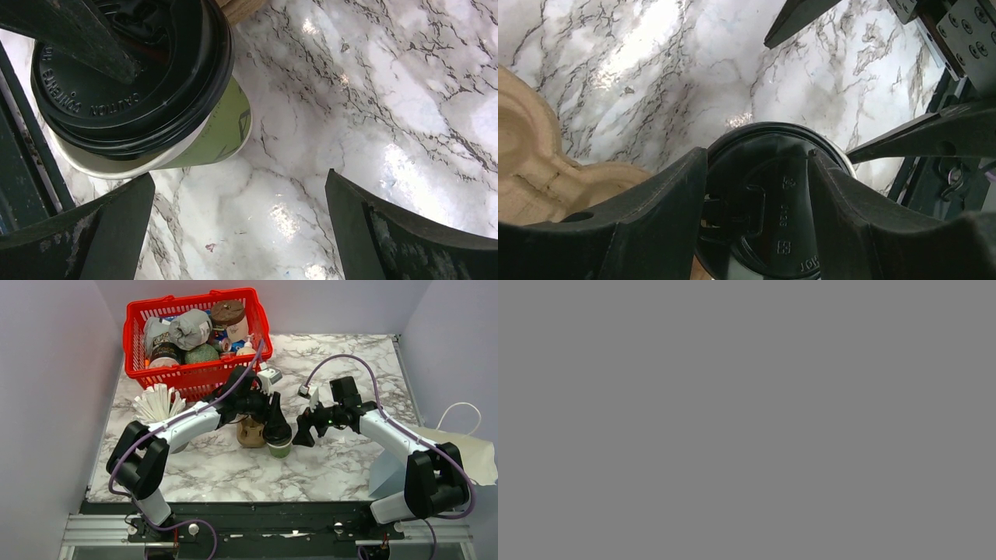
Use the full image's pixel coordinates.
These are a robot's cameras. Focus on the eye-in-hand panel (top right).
the black lid at (760, 237) fingertip range	1.5 inches
